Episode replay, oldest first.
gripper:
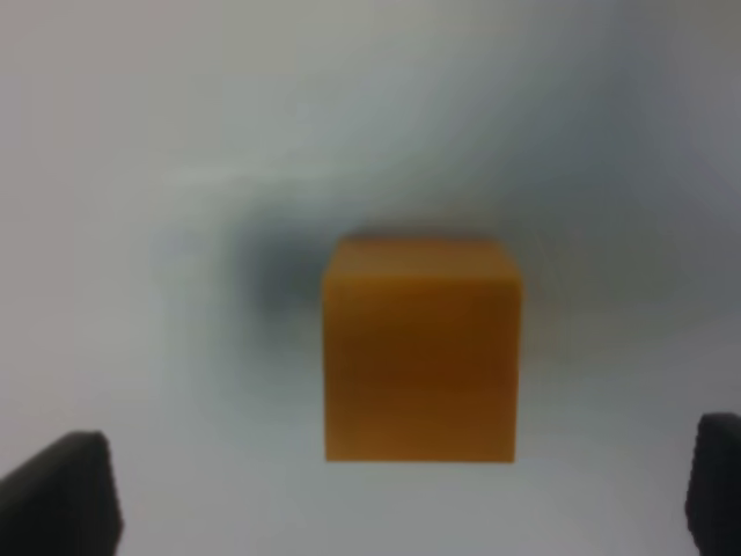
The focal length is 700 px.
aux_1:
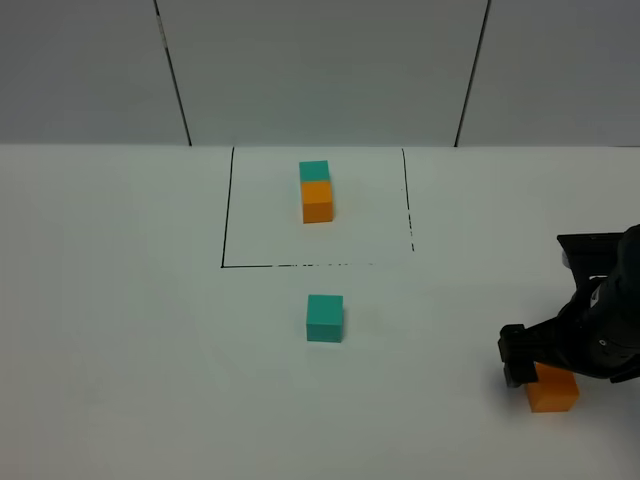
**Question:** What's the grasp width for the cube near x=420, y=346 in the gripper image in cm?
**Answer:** 3.8 cm

